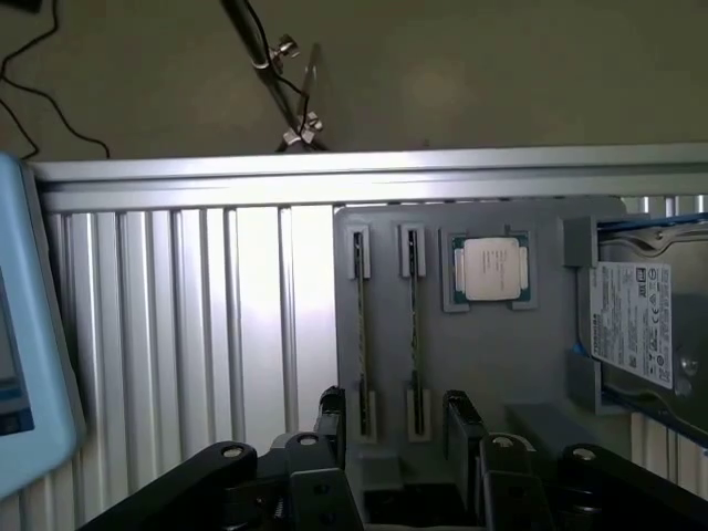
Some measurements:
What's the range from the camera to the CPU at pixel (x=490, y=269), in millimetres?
291
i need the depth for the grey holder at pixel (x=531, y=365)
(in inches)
12.0
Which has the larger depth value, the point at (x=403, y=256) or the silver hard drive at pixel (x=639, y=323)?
point at (x=403, y=256)
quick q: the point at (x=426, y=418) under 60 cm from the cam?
yes
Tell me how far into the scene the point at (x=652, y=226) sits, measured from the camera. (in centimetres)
23.0
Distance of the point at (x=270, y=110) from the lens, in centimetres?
116.7
